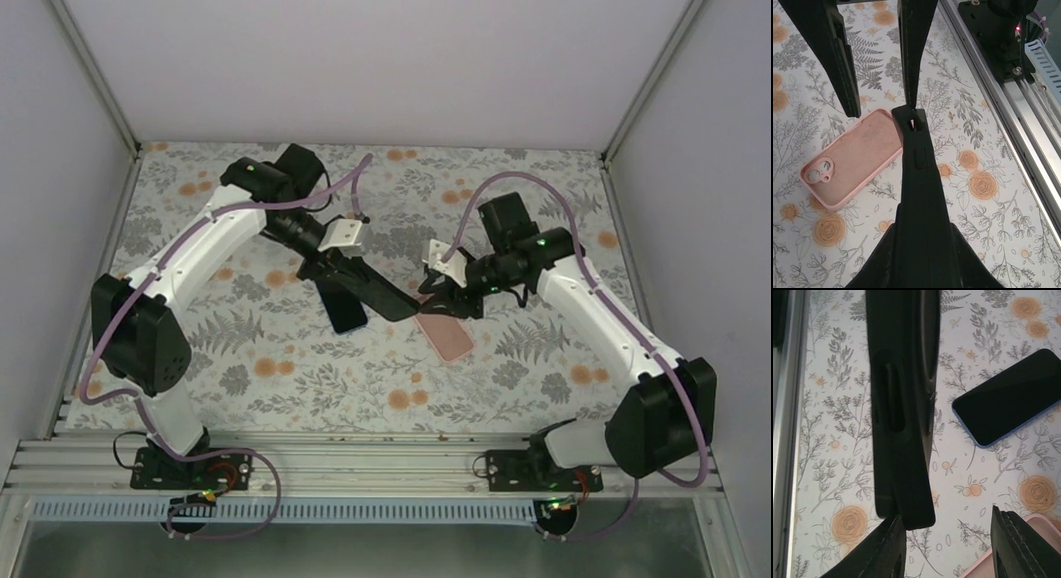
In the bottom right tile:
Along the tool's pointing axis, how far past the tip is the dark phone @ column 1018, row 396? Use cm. 22.9 cm.
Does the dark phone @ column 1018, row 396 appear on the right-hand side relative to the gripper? Yes.
